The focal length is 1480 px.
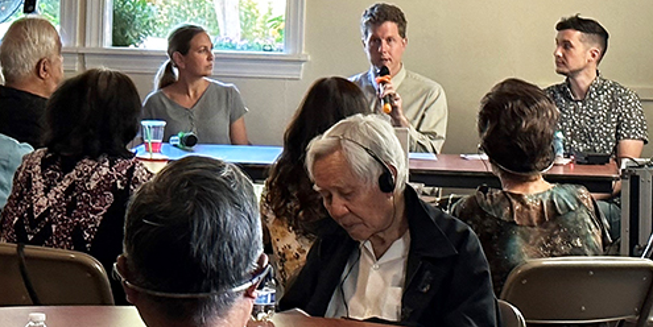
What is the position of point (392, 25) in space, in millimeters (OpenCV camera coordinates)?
(306, -642, 6925)

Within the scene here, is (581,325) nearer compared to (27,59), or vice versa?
(581,325)

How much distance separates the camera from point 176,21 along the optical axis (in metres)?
7.60

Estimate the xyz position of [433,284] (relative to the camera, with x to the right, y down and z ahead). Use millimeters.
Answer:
(223, 253, 3142)

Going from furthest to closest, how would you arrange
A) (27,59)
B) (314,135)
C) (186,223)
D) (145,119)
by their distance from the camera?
1. (145,119)
2. (27,59)
3. (314,135)
4. (186,223)

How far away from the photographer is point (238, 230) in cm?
177

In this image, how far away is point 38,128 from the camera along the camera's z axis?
16.8 ft

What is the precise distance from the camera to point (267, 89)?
7504mm

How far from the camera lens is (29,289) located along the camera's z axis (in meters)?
3.67

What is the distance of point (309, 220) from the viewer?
3.65m

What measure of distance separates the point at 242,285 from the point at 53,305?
6.32 feet

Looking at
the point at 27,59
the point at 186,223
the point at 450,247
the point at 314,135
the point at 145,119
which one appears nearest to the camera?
the point at 186,223

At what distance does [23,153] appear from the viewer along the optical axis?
4460 millimetres

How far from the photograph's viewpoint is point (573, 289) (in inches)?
151

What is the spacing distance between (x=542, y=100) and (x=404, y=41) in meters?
3.01

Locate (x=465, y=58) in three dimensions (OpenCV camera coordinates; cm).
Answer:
(69, -53, 749)

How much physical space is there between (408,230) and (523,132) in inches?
32.7

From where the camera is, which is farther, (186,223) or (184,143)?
(184,143)

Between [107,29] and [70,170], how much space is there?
12.1 ft

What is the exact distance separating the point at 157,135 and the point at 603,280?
2.47 meters

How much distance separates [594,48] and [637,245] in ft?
5.06

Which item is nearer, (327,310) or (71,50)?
(327,310)

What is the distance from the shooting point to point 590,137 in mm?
6785
